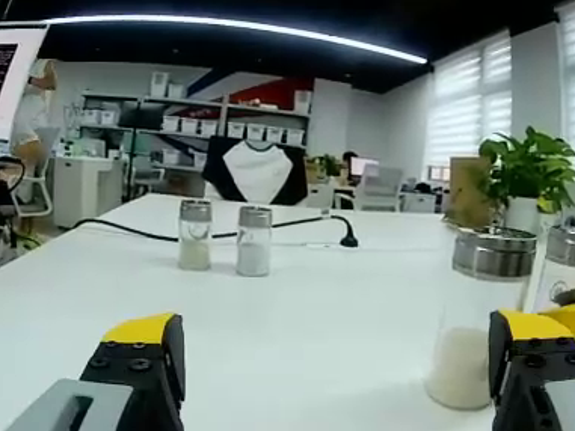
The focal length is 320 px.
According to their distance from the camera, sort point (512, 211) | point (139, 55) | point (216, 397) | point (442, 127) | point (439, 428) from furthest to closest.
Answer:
point (139, 55) → point (442, 127) → point (512, 211) → point (216, 397) → point (439, 428)

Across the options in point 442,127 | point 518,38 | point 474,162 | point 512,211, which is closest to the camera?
point 512,211

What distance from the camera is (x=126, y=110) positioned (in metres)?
3.416

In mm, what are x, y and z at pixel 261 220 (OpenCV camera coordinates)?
(-33, 7, 413)

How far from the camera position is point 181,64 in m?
4.673

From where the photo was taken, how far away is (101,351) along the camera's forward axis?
0.270 ft

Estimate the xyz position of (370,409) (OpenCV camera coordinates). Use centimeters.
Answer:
(4.7, 12.7, 17.4)

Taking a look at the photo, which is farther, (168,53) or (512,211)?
(168,53)

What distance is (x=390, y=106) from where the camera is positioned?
5.020m

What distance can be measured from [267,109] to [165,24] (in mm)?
2126

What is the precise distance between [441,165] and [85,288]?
13.319 ft

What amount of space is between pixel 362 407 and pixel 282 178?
127.3 cm

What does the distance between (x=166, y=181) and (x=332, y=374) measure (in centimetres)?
503.2

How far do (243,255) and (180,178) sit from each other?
15.655 ft

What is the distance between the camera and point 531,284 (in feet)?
1.302

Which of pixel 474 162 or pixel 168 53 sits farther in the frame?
pixel 168 53

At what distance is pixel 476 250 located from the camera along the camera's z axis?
0.160 metres

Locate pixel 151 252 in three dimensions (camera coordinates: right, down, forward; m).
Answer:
(-0.212, 0.061, 0.461)

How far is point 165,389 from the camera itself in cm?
7.6

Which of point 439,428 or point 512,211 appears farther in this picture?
point 512,211

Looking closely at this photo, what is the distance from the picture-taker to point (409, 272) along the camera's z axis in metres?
0.485

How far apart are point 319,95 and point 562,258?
5.267 meters

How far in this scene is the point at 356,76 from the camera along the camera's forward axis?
4.944 metres
